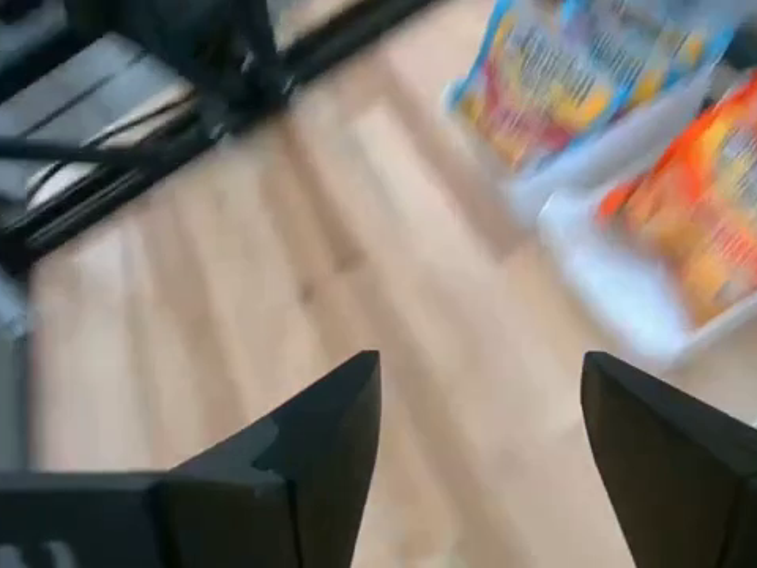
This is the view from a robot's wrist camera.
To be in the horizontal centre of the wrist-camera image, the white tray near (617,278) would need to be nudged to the left.
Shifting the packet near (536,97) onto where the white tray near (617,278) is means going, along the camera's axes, 69 millimetres to the right, 140 millimetres down and 20 millimetres forward.
